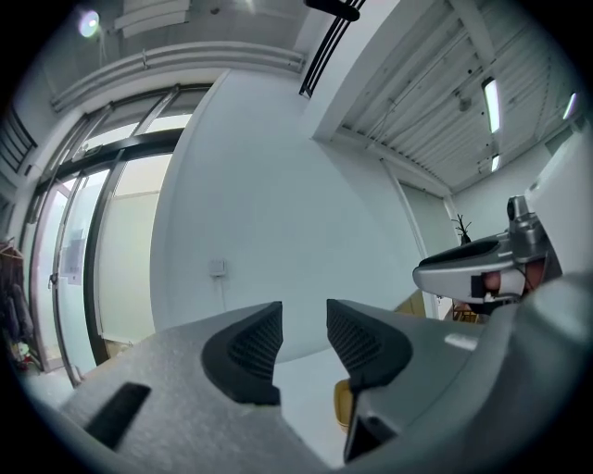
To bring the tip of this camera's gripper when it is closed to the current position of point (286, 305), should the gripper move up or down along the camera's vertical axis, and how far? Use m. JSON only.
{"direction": "down", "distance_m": 0.338}

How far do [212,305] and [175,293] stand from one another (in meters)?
0.204

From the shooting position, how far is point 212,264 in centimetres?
62.6

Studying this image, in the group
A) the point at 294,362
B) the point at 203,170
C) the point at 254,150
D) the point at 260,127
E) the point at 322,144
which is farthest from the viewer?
the point at 322,144

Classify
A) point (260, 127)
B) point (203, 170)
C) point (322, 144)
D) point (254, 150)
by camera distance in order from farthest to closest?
point (322, 144)
point (260, 127)
point (254, 150)
point (203, 170)

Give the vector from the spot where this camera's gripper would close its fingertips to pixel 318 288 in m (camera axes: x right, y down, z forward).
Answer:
(0.103, 0.277, 0.687)

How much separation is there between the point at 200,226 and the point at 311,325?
83.9cm

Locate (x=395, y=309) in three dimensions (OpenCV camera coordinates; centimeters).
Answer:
(79.7, 64.0, 94.4)

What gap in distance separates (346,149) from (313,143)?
0.450m

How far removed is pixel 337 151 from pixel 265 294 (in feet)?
4.882

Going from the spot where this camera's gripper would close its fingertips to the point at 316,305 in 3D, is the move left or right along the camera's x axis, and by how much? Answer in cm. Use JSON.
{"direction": "right", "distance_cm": 9.0}

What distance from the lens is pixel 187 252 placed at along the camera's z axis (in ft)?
2.023

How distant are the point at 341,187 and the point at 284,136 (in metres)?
0.708

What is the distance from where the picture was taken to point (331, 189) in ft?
3.612

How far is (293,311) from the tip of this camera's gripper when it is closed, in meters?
0.705

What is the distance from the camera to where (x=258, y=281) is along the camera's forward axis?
0.703 meters

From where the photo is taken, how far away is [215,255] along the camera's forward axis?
26.33 inches

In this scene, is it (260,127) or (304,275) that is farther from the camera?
(260,127)

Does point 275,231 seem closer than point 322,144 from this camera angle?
Yes

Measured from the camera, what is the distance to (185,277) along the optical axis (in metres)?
0.576

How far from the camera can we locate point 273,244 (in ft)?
2.611

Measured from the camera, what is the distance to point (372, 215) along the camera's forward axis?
3.871ft

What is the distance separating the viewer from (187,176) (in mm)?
731

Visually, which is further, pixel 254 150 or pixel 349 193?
pixel 349 193

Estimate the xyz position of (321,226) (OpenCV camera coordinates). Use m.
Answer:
(0.154, -0.048, 0.950)

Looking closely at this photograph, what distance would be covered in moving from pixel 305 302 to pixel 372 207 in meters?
1.036

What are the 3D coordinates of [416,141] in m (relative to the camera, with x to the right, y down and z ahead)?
(1.809, -1.432, 1.537)
